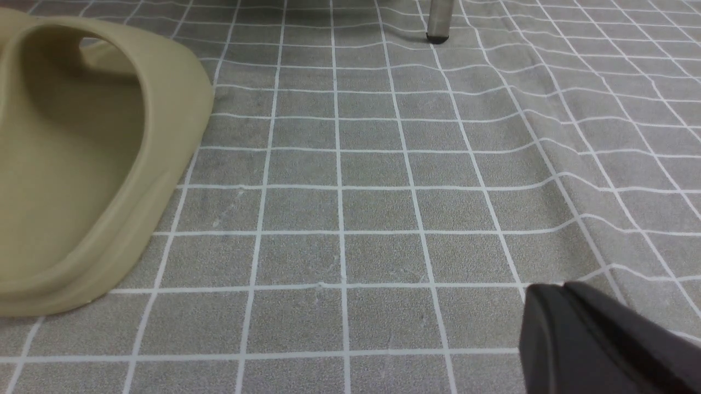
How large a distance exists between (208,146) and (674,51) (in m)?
0.464

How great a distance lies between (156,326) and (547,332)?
0.198 metres

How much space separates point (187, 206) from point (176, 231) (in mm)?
20

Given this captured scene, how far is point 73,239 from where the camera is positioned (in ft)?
0.829

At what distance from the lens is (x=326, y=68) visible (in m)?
0.438

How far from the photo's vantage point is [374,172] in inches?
13.25

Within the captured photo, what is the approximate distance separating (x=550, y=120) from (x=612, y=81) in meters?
0.104

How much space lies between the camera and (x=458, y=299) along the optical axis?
263 millimetres

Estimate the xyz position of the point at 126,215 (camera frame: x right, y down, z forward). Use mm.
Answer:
(-115, 7, 256)

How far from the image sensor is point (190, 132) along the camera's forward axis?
32.6 cm

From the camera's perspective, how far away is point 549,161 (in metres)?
0.345

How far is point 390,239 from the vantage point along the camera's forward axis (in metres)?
0.292

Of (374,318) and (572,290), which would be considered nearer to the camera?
(572,290)

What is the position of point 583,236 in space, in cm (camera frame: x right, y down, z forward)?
(14.0, 2.1, 29.8)

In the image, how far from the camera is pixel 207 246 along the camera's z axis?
280mm

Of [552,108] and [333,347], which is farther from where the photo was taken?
[552,108]

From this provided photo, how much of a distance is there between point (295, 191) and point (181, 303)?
3.96 inches

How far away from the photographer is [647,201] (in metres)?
0.331

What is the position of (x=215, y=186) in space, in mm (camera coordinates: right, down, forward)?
(-86, -10, 318)

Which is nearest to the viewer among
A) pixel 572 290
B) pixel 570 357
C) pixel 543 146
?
pixel 570 357

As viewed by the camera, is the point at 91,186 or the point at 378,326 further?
the point at 91,186

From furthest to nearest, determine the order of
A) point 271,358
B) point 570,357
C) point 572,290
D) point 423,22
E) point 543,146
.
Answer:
1. point 423,22
2. point 543,146
3. point 271,358
4. point 572,290
5. point 570,357

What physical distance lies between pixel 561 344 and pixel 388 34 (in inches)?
17.44
